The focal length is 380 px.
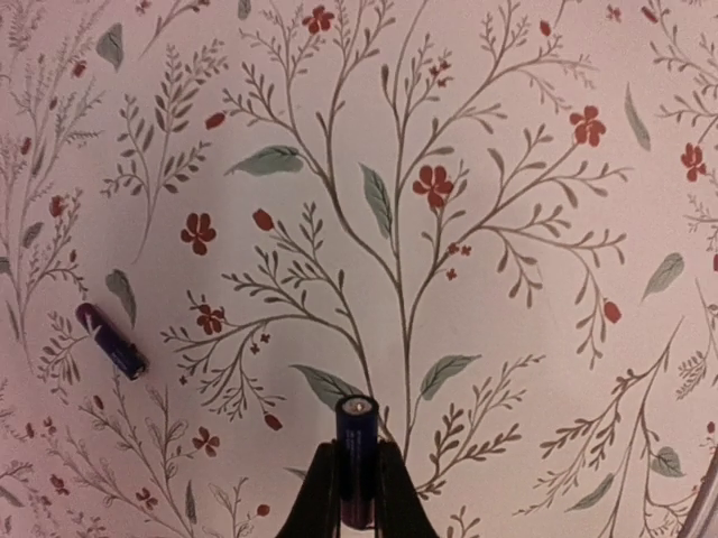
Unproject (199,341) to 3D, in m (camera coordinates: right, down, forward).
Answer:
(-0.066, 0.033, 0.150)

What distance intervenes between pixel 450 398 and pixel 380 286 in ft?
0.172

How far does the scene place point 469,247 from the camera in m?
0.139

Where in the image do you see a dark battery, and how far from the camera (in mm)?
(357, 430), 84 mm

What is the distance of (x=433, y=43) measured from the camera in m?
0.138

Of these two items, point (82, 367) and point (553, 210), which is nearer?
point (553, 210)

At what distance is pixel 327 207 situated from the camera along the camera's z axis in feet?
0.472

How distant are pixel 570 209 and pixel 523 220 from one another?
0.022m

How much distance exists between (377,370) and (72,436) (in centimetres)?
17.9

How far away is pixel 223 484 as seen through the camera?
0.151m

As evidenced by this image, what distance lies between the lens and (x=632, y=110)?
13.0 centimetres

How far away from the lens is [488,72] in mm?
136

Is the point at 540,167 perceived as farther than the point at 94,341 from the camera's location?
No

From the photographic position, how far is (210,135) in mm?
148

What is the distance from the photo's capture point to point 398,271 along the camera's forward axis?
0.142m

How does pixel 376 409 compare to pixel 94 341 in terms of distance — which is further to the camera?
pixel 94 341

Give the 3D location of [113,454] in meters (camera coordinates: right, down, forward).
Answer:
(-0.128, 0.101, 0.157)

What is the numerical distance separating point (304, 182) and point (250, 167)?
0.077ft
